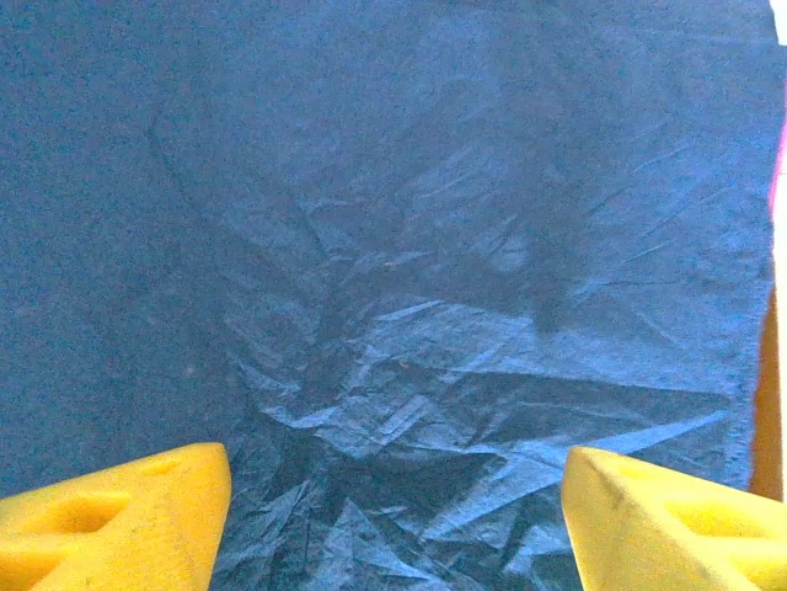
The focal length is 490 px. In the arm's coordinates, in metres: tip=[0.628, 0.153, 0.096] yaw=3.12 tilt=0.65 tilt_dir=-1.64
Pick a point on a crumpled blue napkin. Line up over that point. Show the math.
Crumpled blue napkin: at (394, 246)
Where the gripper would land: (396, 462)
Gap right in the picture ≈ -0.001 m
Gap up in the picture ≈ 0.046 m
Picture right, in the arm's axes = (cos(yaw), sin(yaw)) = (cos(3.12), sin(3.12)) = (-1.000, 0.022)
Picture up, in the arm's axes = (-sin(yaw), cos(yaw)) = (-0.022, -1.000)
Move = gap right · picture right + gap up · picture up = -0.001 · (-1.000, 0.022) + 0.046 · (-0.022, -1.000) = (0.000, -0.046) m
Target = tip + move = (0.628, 0.153) + (0.000, -0.046) = (0.628, 0.107) m
Distance to move = √(0.000² + (-0.046)²) = 0.046 m
Lined up before the move (within 0.02 m)? 0.046 ≥ 0.02, so no
